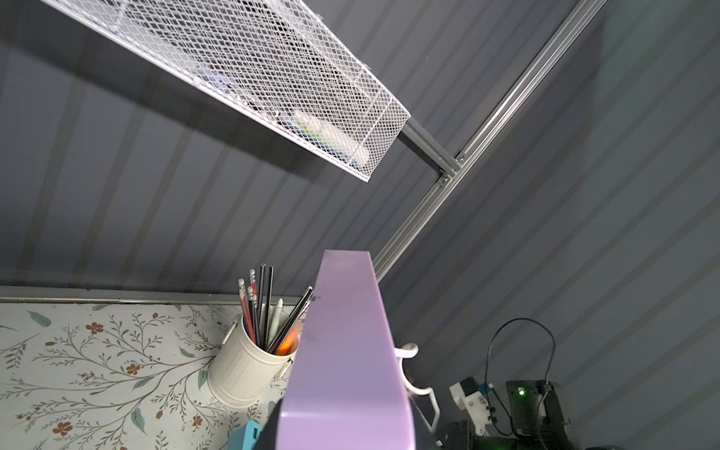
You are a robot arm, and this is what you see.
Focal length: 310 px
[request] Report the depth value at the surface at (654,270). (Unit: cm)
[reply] 57.0 centimetres
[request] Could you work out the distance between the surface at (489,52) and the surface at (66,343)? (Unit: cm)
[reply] 81.9 centimetres
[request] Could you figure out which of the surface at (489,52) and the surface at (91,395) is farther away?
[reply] The surface at (489,52)
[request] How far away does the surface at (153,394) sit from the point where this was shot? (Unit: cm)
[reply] 37.3 centimetres
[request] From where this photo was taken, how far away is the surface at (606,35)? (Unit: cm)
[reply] 69.1 centimetres
